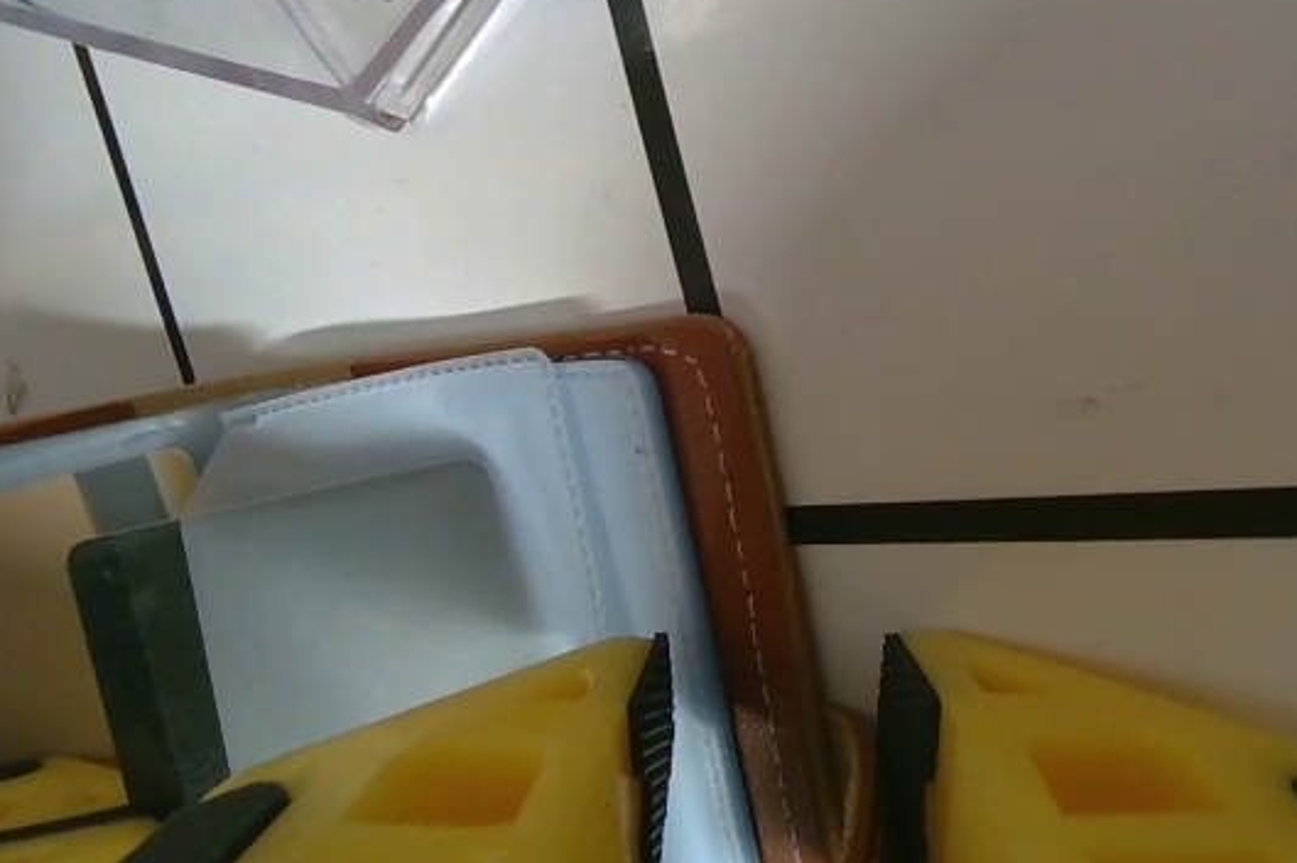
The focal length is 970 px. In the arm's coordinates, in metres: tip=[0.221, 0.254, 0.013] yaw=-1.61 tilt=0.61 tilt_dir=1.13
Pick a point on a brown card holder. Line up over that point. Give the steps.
Brown card holder: at (802, 746)
Spot straight below the gripper: (783, 684)
Gap right in the image ≈ 0.003 m
Gap up in the image ≈ -0.005 m
Image right, in the arm's axes = (cos(yaw), sin(yaw)) = (cos(-1.61), sin(-1.61)) = (-0.039, -0.999)
Image up, in the arm's axes = (-sin(yaw), cos(yaw)) = (0.999, -0.039)
Move = gap right × image right + gap up × image up = 0.003 × (-0.039, -0.999) + (-0.005) × (0.999, -0.039) = (-0.005, -0.003) m
New position = tip + move = (0.221, 0.254) + (-0.005, -0.003) = (0.216, 0.251) m
Distance to move = √((-0.005)² + (-0.003)²) = 0.006 m
Lined up already (within 0.02 m)? 0.006 < 0.02, so yes
